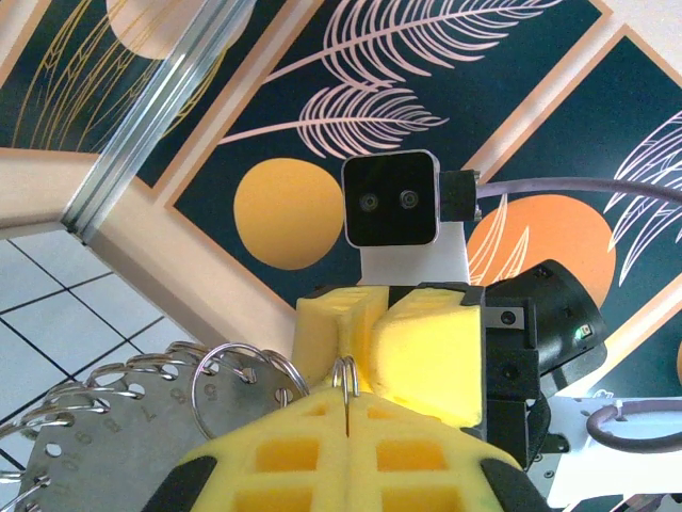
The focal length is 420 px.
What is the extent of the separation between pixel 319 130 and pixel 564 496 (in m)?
0.535

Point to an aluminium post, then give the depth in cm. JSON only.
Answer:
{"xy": [160, 117], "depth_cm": 63.9}

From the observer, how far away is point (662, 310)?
2.086 feet

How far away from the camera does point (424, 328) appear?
109 mm

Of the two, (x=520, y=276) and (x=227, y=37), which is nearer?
(x=520, y=276)

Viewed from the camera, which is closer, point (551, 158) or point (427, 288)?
point (427, 288)

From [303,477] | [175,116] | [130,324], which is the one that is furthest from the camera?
[175,116]

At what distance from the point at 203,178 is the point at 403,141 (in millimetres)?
319

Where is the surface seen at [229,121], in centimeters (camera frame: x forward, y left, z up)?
(64.7, 16.8, 21.1)

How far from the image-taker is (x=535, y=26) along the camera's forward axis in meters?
0.575

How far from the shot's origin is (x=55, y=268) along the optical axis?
21.51 inches

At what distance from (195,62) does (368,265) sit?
1.801 feet

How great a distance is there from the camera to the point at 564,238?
0.629 meters

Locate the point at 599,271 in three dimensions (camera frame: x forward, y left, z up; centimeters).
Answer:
(63.4, -39.5, -2.0)

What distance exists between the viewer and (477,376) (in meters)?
0.114

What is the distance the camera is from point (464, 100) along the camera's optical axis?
606 mm

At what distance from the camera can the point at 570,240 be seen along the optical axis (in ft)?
2.064

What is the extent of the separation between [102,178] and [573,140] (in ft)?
2.335
